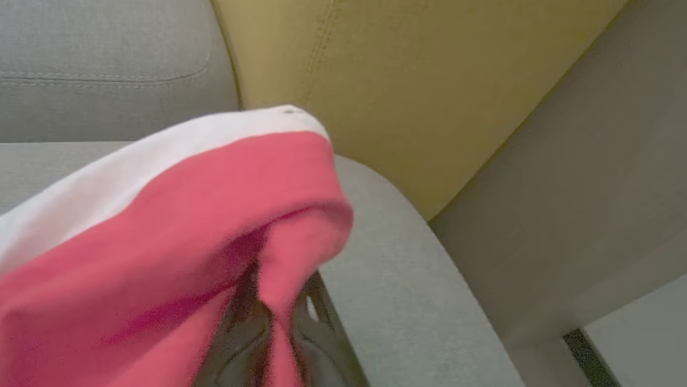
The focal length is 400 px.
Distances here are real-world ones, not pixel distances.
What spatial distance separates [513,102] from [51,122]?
44.4 centimetres

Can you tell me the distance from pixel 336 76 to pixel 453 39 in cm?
9.8

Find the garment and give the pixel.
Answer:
(82, 305)

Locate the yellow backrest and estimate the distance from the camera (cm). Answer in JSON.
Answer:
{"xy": [405, 23], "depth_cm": 33.1}

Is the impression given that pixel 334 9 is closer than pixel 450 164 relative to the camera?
Yes

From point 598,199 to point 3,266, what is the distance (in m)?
0.516

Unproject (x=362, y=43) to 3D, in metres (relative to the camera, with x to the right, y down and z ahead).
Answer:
(0.014, -0.119, 0.339)

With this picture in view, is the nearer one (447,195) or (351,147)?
(351,147)

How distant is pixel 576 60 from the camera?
439 millimetres

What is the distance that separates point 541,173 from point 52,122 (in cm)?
51.5

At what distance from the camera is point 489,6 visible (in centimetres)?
34.4

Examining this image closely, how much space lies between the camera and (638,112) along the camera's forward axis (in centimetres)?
42.7

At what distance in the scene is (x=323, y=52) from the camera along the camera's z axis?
35.0 centimetres

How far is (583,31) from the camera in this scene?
40.8cm

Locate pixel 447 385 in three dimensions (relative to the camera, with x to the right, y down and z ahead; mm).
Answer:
(55, 101, 210)

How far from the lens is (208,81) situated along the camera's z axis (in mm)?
390

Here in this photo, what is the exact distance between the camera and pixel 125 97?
13.23 inches

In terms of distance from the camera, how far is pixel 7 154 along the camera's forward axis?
215mm
